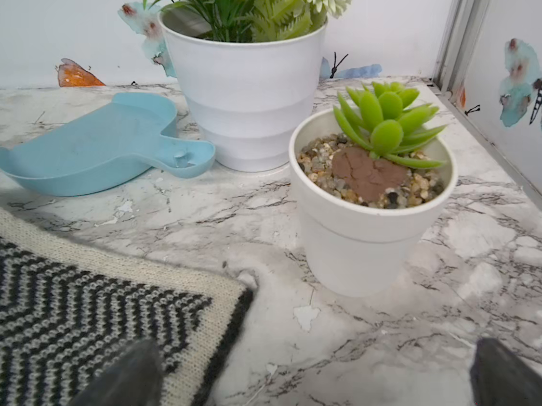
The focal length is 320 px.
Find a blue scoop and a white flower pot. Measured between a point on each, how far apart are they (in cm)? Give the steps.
Blue scoop: at (99, 150), depth: about 29.4 cm
White flower pot: at (359, 241), depth: about 16.1 cm
Difference in the image plane: about 22.3 cm
Depth difference = 29.4 - 16.1 = 13.3 cm
Total distance = sqrt(difference in the image plane^2 + depth difference^2) = sqrt(22.3^2 + 13.3^2) = 26.0 cm
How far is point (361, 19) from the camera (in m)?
0.45
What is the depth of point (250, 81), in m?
0.23
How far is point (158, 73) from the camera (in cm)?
44.5
